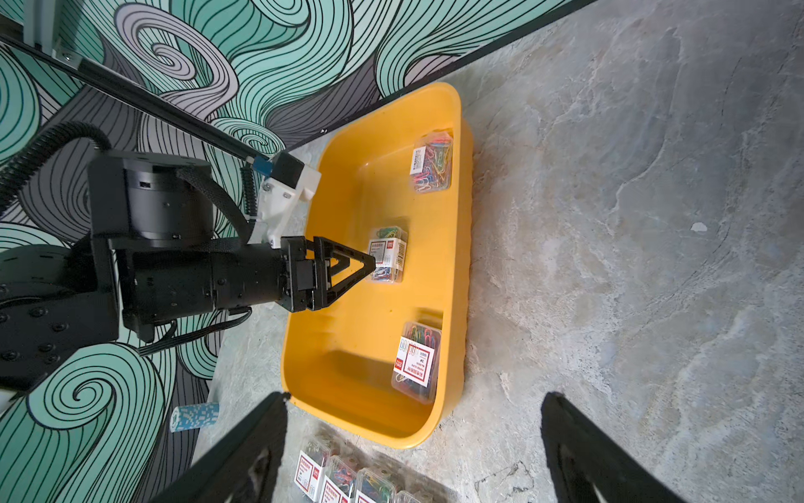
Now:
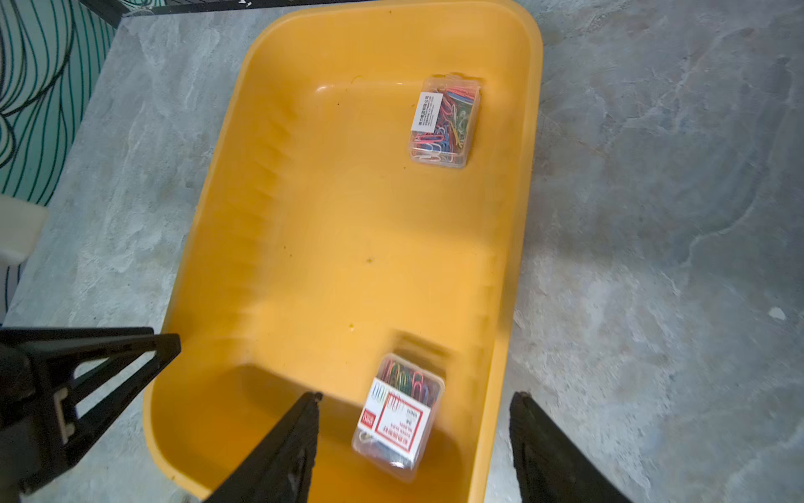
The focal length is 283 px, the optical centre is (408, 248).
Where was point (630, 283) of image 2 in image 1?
[573, 234]
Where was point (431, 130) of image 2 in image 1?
[421, 170]
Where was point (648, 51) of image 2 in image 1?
[565, 65]
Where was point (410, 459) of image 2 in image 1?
[425, 386]
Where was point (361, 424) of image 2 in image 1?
[395, 368]
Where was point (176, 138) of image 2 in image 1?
[292, 222]
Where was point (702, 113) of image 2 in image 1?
[612, 93]
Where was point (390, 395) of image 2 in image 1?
[409, 345]
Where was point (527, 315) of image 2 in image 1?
[502, 277]
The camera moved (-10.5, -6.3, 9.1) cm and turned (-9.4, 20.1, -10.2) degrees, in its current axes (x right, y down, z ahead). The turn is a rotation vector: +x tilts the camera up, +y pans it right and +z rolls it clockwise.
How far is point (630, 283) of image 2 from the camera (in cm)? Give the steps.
Match in image 1: (573, 234)
Lens distortion: small
Corrected for the turn = (573, 234) rotated by (9.4, -20.1, 10.2) degrees = (464, 209)
Shift in x = 464 - 630 = -166 px
Pixels from centre = 464 - 408 = 56 px
Depth = (focal length × move right - pixels from centre × move ahead) / shift = (283 × (-10.5) - 56 × 9.1) / (-166) = (-2971.5 - 509.6) / (-166) = -3481.1 / (-166) = 21.0 cm
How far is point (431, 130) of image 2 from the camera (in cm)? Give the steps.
Match in image 1: (421, 170)
Lens distortion: small
Corrected for the turn = (421, 170) rotated by (9.4, -20.1, 10.2) degrees = (337, 107)
Shift in x = 337 - 431 = -94 px
Pixels from centre = 337 - 408 = -71 px
Depth = (focal length × move right - pixels from centre × move ahead) / shift = (283 × (-10.5) - (-71) × 9.1) / (-94) = (-2971.5 - (-646.1)) / (-94) = -2325.4 / (-94) = 24.7 cm
